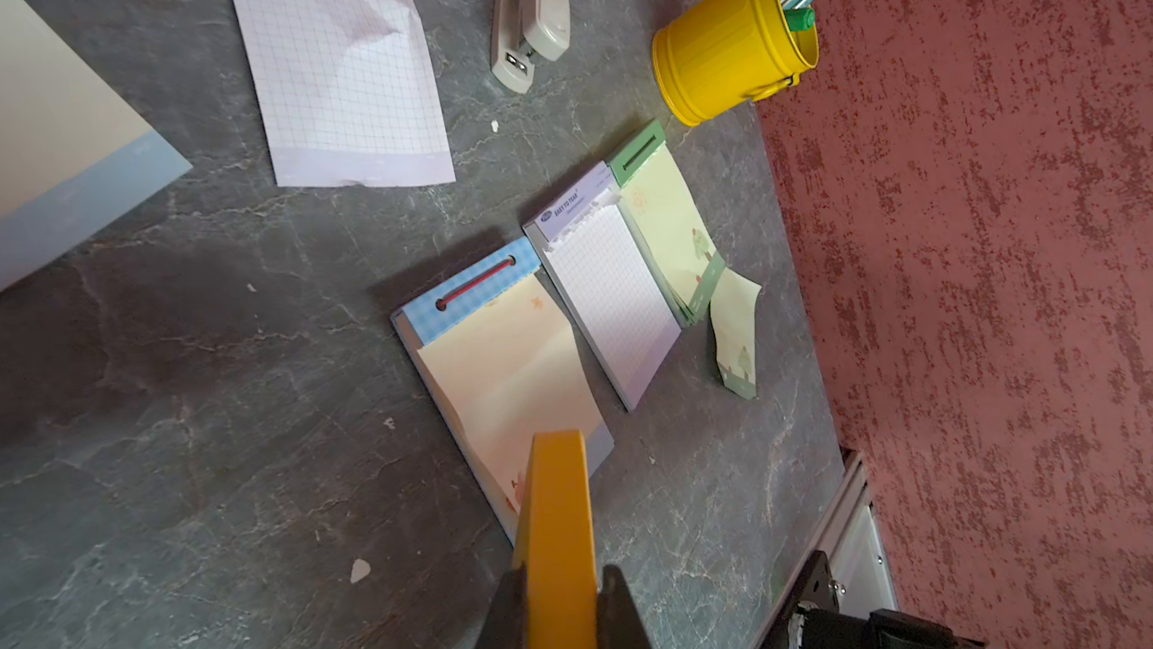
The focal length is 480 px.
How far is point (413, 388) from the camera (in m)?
0.24
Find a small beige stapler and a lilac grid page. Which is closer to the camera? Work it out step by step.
Small beige stapler: pixel (530, 30), depth ≈ 28.2 cm
Lilac grid page: pixel (333, 32), depth ≈ 23.1 cm
Comparison: 23.1 < 28.2
Closer to the camera: lilac grid page
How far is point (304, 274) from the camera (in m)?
0.21
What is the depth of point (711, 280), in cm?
42.5
